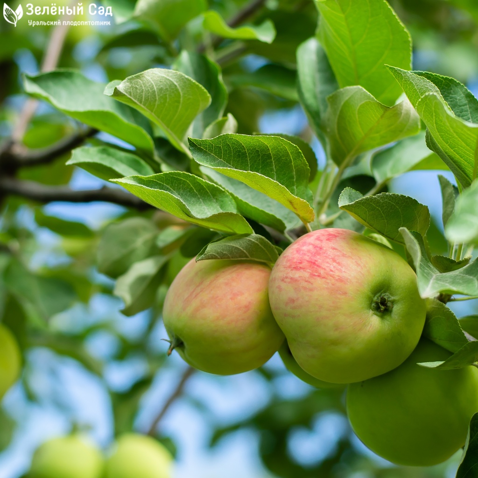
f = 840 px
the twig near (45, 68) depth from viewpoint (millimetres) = 606
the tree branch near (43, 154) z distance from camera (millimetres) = 578
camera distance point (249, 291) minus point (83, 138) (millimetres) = -157
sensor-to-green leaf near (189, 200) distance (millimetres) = 382
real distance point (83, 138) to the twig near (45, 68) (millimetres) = 100
